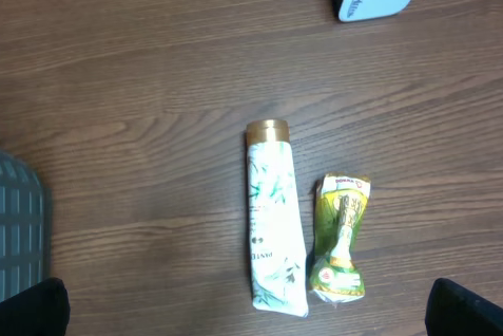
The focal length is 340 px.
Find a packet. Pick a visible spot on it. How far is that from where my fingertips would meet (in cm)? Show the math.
Where the fingertips would meet: pixel (237, 298), depth ≈ 9.5 cm
Packet: pixel (343, 191), depth ≈ 36.6 cm
Forward = object depth - fingertip depth = 36.6 - 9.5 = 27.1 cm
Right of the fingertips ≈ 11.0 cm
Down from the fingertips ≈ -1.8 cm
Total distance = sqrt(forward^2 + right^2 + down^2) = sqrt(27.1^2 + 11.0^2 + (-1.8)^2) = 29.3 cm
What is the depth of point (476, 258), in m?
0.400
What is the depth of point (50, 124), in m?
0.409
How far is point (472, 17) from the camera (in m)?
0.440
